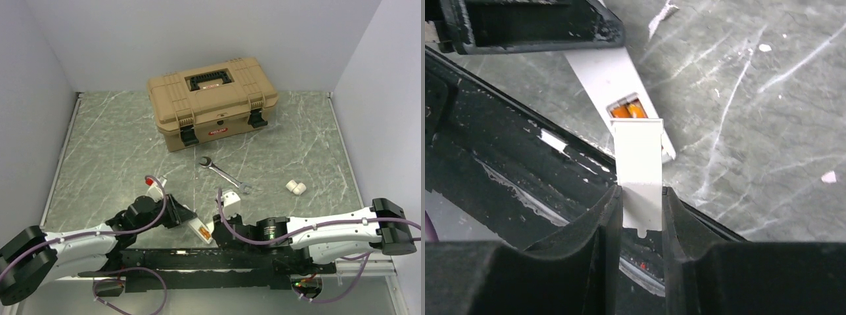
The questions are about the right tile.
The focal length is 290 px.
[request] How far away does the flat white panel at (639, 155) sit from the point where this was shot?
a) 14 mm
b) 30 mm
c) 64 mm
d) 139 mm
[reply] d)
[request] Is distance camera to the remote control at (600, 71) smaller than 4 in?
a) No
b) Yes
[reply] a)
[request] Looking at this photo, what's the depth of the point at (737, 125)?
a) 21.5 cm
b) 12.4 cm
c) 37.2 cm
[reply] a)
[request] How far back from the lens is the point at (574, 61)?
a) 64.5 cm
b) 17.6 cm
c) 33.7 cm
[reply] b)
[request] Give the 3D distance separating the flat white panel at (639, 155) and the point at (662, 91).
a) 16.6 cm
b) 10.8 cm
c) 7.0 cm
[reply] b)
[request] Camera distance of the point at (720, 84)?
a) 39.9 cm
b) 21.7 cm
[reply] b)
